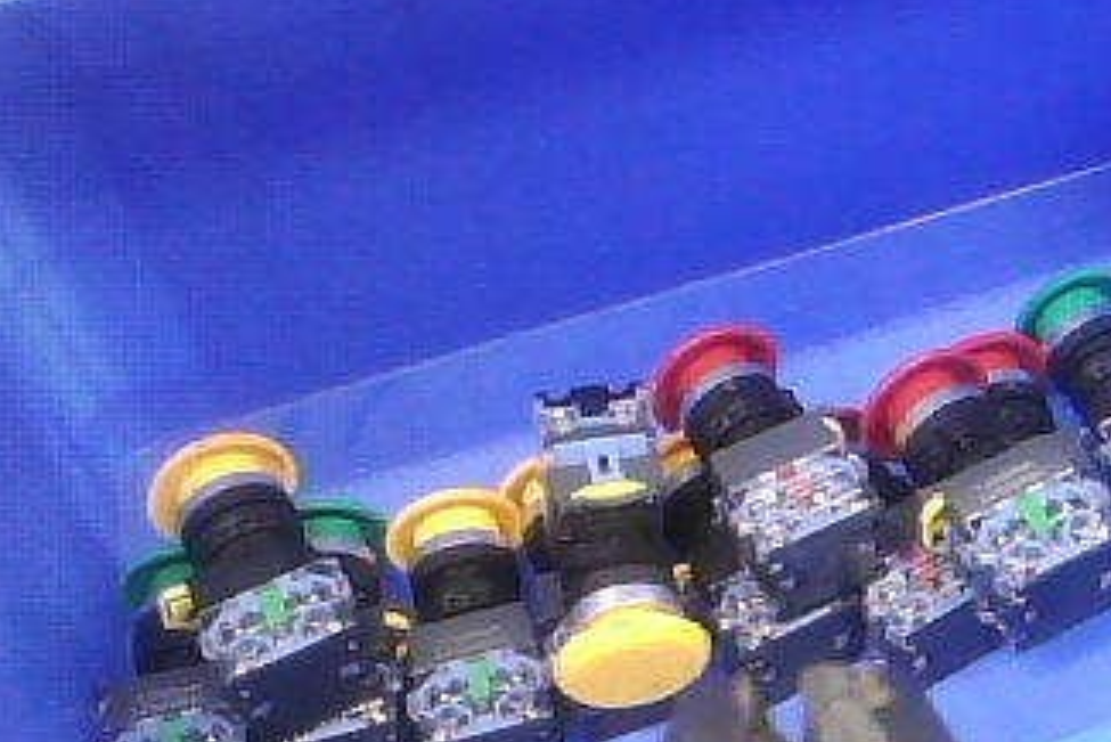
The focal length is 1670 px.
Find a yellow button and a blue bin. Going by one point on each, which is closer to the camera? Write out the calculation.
Yellow button: pixel (637, 651), depth ≈ 40.1 cm
Blue bin: pixel (842, 42), depth ≈ 50.9 cm
Depths: 40.1 < 50.9
Answer: yellow button
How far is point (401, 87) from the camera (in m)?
0.47
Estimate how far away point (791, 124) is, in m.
0.52
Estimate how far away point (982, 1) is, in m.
0.52
